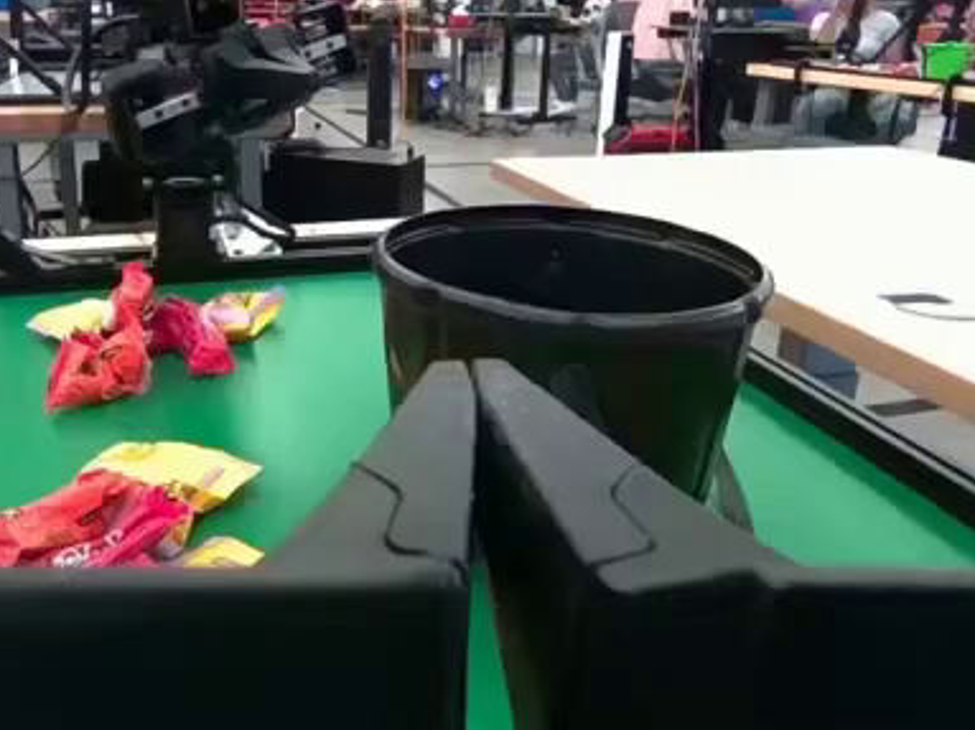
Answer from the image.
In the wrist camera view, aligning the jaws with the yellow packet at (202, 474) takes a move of 10 centimeters left and 19 centimeters down.
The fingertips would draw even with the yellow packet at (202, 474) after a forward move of 26 centimeters.
